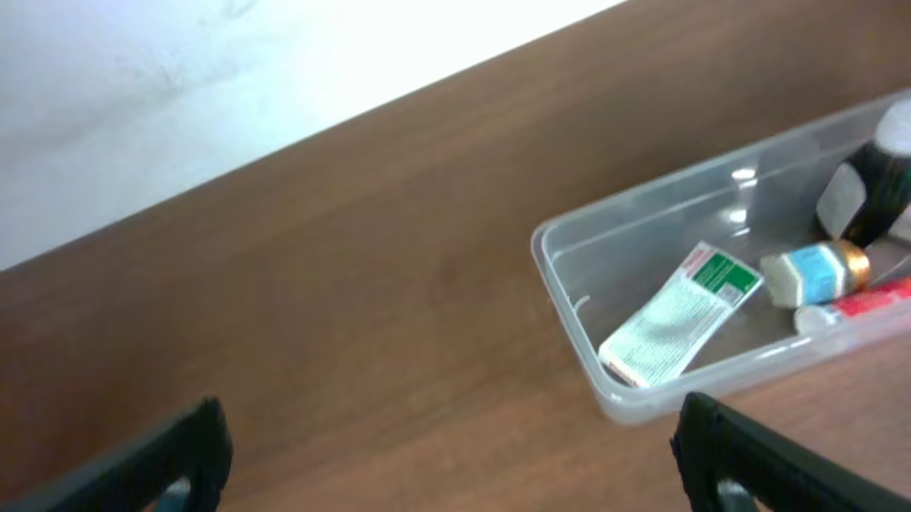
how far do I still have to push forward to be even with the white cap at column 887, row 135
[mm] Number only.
234
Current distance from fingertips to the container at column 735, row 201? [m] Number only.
0.341
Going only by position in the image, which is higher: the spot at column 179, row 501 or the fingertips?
the fingertips
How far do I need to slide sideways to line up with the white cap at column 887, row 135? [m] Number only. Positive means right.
0.282
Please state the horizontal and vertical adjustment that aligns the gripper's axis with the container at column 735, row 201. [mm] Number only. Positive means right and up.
[213, -44]
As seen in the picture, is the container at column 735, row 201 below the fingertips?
no
